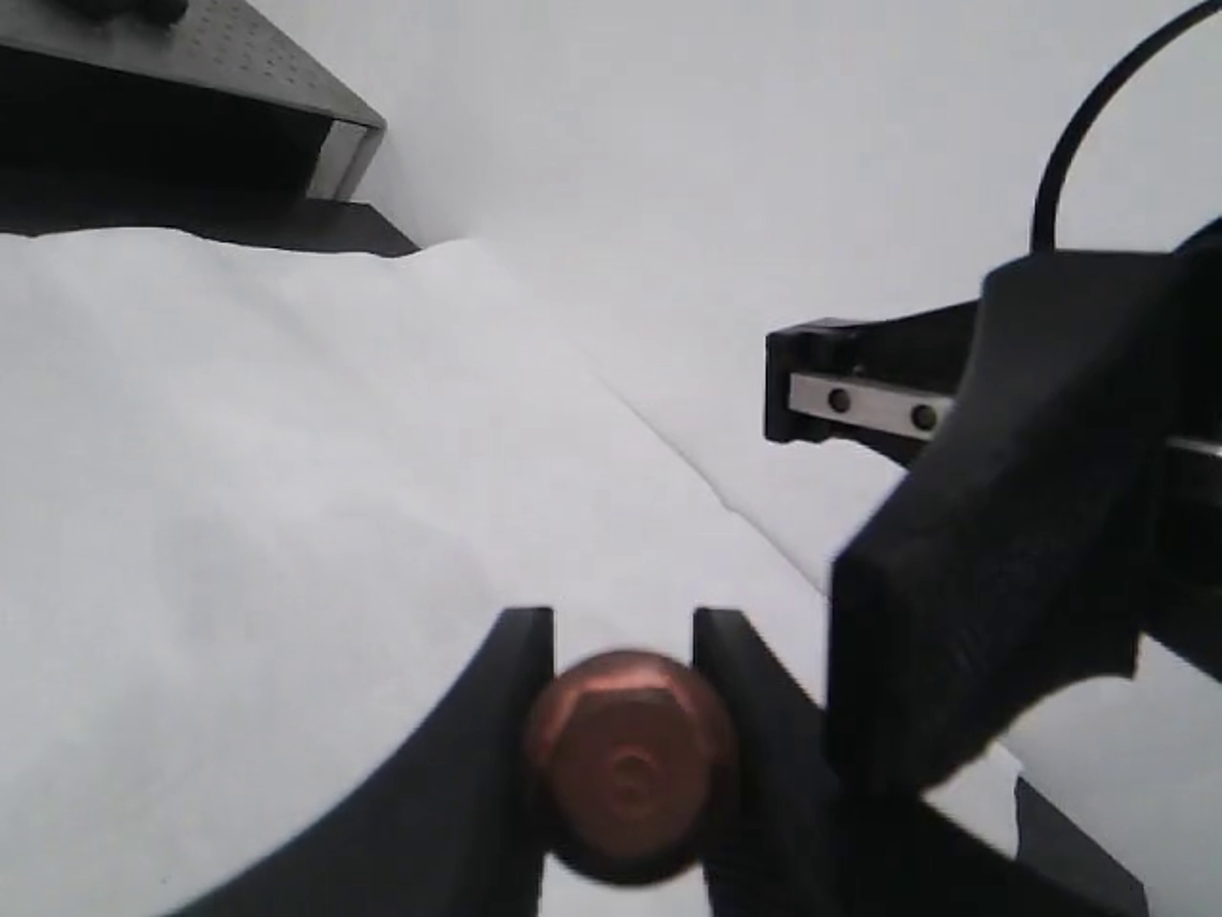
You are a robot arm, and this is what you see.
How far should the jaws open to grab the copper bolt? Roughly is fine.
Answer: 2 centimetres.
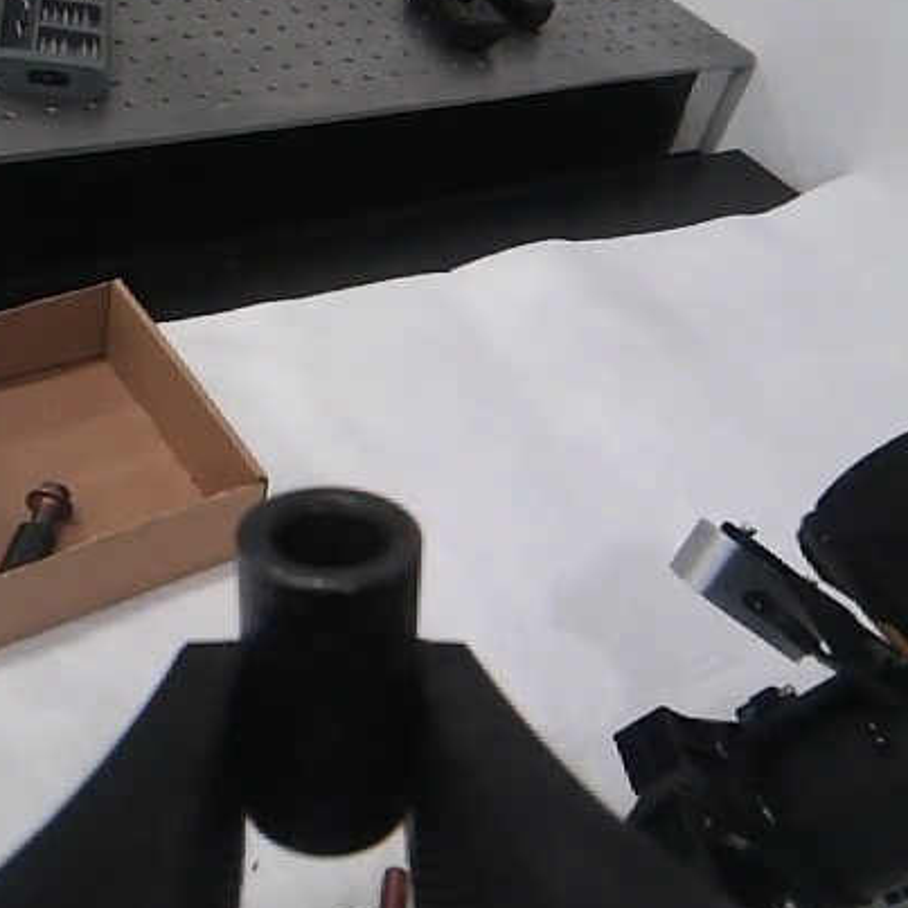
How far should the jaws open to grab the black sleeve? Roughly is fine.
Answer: 2 centimetres.
